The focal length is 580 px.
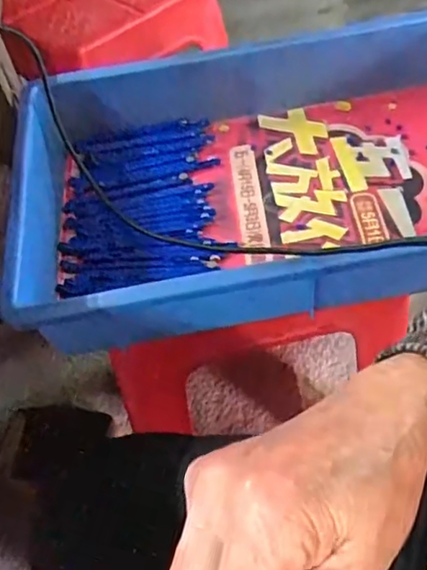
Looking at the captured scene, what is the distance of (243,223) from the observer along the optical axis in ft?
1.759

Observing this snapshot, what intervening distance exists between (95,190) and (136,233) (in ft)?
0.283

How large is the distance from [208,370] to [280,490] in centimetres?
82.1

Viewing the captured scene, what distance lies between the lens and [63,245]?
1.777 feet

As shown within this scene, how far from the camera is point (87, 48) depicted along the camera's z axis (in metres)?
0.837

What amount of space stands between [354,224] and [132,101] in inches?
10.29

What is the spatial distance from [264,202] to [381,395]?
36.1cm

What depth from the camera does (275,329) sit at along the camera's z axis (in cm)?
52.2

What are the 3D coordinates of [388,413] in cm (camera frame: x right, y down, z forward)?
(6.1, 4.5, 19.4)

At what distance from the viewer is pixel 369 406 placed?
0.646ft

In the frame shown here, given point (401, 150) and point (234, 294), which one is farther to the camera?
point (401, 150)

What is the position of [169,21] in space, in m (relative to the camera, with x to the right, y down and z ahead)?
(-0.062, -0.380, 0.874)

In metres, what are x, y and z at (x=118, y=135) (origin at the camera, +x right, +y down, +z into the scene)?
(-0.096, -0.151, 0.612)

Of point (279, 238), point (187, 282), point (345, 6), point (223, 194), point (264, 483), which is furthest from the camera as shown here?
point (345, 6)

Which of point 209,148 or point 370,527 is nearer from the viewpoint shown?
point 370,527

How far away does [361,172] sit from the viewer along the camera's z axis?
558 millimetres

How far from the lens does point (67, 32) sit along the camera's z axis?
2.722 feet

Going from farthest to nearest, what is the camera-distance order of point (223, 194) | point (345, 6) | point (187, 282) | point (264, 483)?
point (345, 6)
point (223, 194)
point (187, 282)
point (264, 483)

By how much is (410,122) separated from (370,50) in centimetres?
8.1

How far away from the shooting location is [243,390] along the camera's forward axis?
37.57 inches

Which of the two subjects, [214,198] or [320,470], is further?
[214,198]

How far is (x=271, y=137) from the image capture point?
60.9cm

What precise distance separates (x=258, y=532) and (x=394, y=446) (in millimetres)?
58
